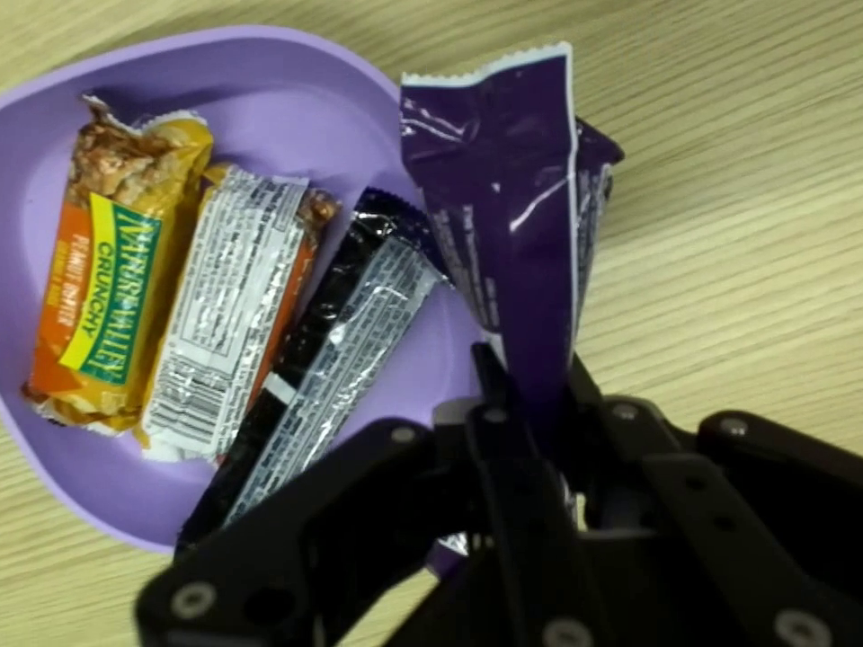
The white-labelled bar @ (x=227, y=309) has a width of 3.8 cm.
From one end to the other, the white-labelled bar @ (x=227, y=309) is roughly 10.9 cm.
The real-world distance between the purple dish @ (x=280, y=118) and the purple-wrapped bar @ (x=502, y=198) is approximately 13.3 cm.
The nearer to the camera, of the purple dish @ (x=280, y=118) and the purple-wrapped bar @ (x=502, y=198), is the purple-wrapped bar.
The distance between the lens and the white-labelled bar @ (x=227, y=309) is 22.6 cm.
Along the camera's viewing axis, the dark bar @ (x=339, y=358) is 23.3 cm out.
